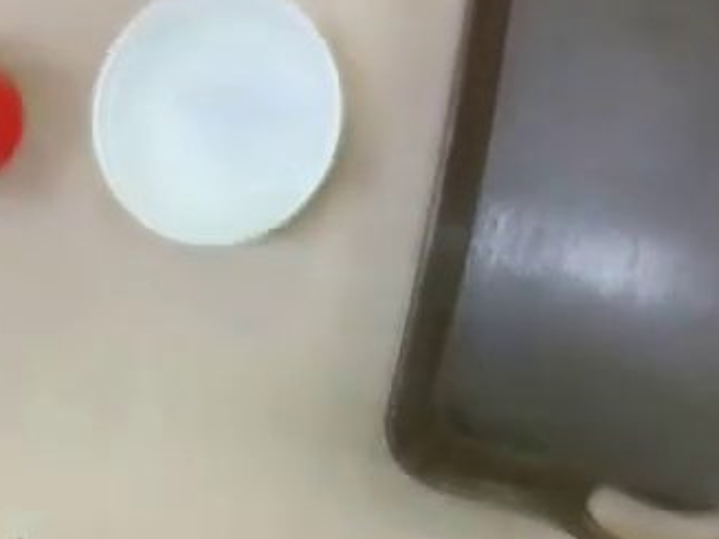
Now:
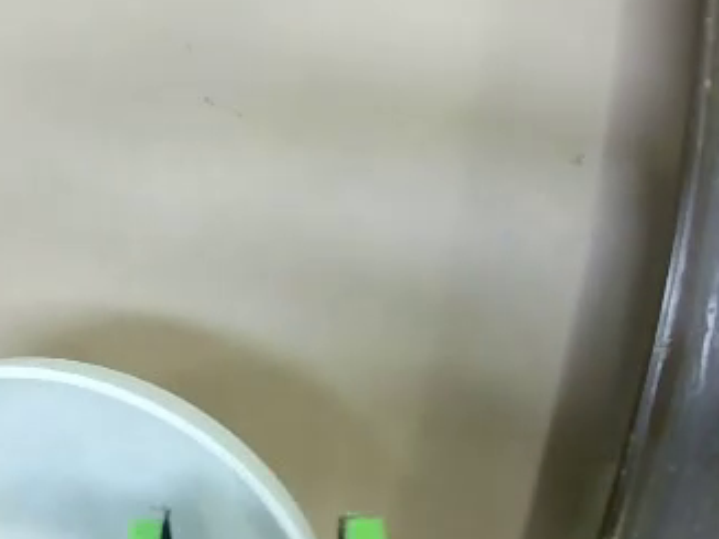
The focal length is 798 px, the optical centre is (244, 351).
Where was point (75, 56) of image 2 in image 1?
out of view
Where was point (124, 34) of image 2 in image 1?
out of view
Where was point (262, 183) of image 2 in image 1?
out of view
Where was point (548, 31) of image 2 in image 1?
out of view
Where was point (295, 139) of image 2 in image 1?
out of view
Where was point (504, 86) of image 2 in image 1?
out of view
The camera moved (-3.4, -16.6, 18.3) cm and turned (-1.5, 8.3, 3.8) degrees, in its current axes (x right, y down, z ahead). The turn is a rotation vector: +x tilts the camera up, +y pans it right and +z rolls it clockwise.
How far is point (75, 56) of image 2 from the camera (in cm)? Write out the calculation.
Match in image 1: out of view, so can't triangulate
Estimated depth ≈ 16.8 cm
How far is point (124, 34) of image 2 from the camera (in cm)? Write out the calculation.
Match in image 1: out of view, so can't triangulate
Estimated depth ≈ 16.6 cm
